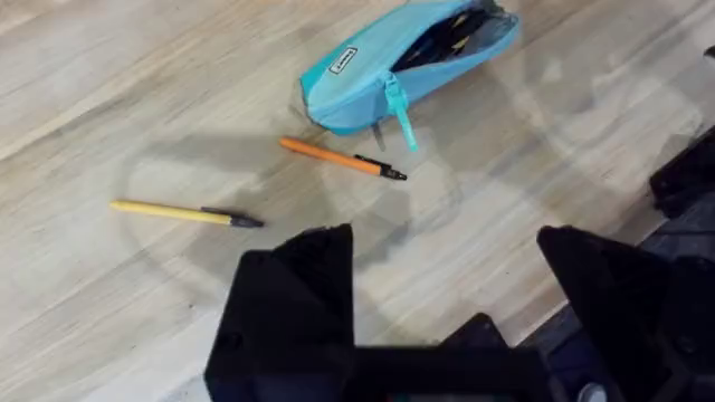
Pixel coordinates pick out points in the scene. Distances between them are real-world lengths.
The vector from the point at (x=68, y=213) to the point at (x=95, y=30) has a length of 17.6 centimeters.
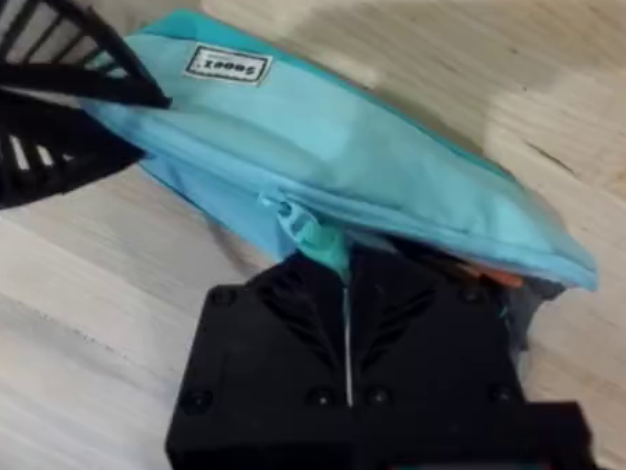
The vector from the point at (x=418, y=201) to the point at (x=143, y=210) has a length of 16.6 centimeters.
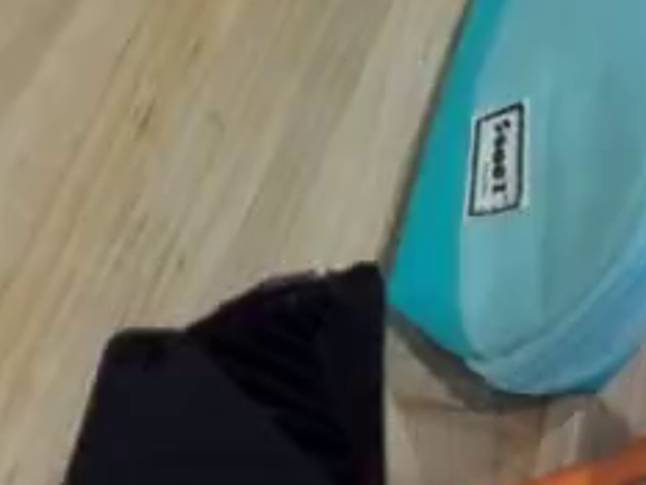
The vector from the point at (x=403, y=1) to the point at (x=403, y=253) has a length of 10.9 centimeters.
